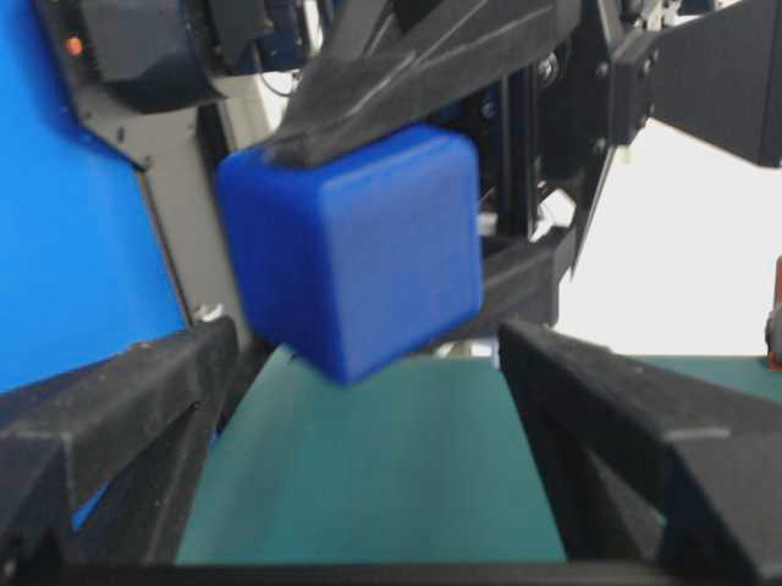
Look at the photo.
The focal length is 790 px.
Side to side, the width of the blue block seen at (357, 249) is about 0.04 m.
